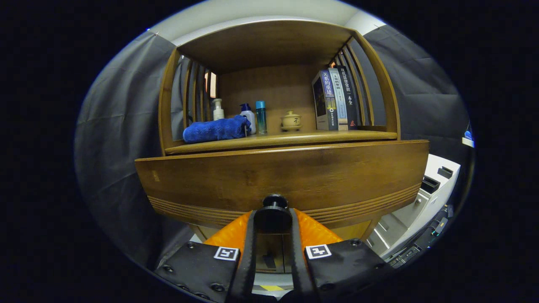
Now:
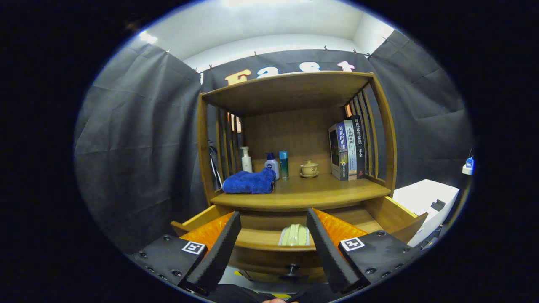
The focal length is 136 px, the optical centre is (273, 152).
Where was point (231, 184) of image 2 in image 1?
[192, 128]
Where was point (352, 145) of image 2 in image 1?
[340, 91]
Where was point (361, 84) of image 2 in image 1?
[345, 37]
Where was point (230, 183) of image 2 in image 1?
[192, 128]
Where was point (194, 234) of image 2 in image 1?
on the gripper
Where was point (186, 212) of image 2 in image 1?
hidden
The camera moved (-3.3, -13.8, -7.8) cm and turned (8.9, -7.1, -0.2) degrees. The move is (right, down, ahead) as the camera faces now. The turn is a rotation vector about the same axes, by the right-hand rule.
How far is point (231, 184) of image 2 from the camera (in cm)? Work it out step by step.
In image 1: (192, 128)
Lens distortion: too large to triangulate
Depth by eye ≈ 41.4 cm
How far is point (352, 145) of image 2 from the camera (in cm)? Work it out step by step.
In image 1: (340, 91)
Lens distortion: too large to triangulate
Depth by eye ≈ 43.3 cm
